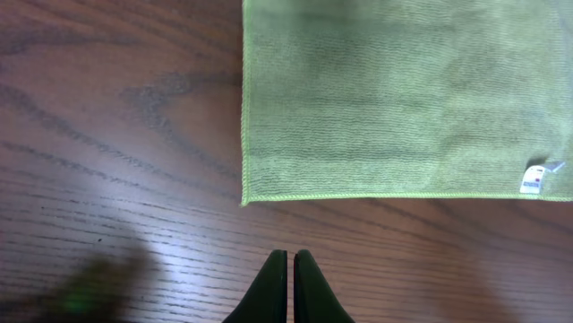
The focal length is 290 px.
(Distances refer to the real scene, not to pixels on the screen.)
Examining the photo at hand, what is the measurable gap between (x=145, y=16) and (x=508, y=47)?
271mm

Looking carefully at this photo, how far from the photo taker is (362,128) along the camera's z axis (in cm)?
21.4

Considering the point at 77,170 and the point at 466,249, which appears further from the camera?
the point at 466,249

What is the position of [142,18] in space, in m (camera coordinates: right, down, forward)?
(-0.087, -0.086, 0.172)

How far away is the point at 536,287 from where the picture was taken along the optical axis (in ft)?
0.923

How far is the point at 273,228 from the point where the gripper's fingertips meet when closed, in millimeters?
116

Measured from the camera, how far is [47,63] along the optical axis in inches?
6.48

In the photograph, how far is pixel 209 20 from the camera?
0.592 feet

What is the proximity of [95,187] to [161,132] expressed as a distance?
0.053 m

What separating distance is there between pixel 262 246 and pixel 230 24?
15.1cm

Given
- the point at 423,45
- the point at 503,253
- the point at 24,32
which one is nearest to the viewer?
the point at 24,32

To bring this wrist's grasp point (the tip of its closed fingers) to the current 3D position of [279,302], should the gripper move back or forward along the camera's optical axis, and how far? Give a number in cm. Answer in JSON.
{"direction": "back", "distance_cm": 3.1}

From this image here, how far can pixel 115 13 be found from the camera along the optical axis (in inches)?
6.63

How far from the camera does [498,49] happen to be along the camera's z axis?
0.759 ft

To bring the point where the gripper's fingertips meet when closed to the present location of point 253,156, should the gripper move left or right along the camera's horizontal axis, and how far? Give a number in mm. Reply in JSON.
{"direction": "left", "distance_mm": 23}

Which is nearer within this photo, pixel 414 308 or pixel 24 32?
pixel 24 32

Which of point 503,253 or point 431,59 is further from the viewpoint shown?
point 503,253

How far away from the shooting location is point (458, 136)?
235 mm

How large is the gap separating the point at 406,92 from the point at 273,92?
0.335ft

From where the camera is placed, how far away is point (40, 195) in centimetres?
17.4

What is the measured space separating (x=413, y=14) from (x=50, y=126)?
25.0cm

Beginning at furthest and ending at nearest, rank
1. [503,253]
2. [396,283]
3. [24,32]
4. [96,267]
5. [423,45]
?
[503,253]
[396,283]
[423,45]
[96,267]
[24,32]

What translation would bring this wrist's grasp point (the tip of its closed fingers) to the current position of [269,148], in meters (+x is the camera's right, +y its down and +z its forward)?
(-0.012, -0.043, 0.106)

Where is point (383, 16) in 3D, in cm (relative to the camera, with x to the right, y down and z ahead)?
(6.7, -10.3, 20.6)

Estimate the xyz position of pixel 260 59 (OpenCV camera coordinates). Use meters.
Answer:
(-0.019, -0.067, 0.191)

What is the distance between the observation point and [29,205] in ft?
0.567

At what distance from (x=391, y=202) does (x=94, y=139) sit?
21.2 cm
